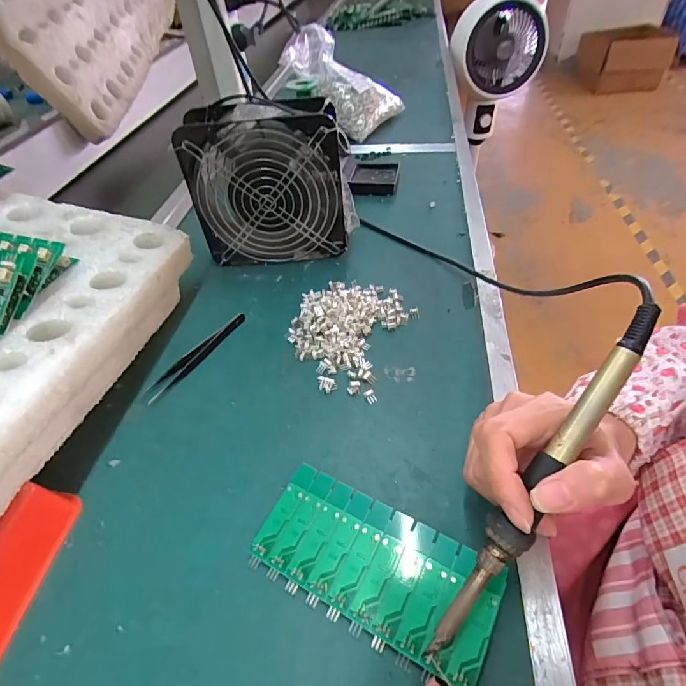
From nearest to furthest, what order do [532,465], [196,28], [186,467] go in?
1. [532,465]
2. [186,467]
3. [196,28]

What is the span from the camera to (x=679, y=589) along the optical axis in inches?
9.90

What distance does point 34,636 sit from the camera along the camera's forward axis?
0.785 ft

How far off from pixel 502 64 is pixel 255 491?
4.751 ft

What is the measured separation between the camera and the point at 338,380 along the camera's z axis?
35.0cm

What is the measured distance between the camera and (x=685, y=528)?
0.253m

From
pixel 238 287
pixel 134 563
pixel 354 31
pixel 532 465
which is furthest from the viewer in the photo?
pixel 354 31

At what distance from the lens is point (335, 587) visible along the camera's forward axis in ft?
0.789

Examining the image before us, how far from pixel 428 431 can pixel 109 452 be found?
24.3 cm

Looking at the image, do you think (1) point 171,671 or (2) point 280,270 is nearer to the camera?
(1) point 171,671

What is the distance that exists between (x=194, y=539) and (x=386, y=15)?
75.43 inches

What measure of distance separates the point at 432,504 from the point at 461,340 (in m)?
0.157

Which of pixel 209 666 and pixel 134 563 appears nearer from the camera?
pixel 209 666

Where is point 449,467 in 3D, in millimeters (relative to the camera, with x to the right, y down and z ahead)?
(74, 87, 294)

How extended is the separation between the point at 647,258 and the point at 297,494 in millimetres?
1938

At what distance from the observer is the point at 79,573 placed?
0.852 feet

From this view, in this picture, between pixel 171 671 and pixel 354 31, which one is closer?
pixel 171 671

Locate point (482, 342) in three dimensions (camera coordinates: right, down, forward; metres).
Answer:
(0.124, -0.001, 0.373)

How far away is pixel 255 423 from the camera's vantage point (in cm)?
33.1

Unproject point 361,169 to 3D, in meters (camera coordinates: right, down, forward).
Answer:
(0.026, -0.248, 0.602)

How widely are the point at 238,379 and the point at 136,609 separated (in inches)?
6.82

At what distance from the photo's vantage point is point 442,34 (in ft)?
3.947

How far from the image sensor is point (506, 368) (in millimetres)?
344
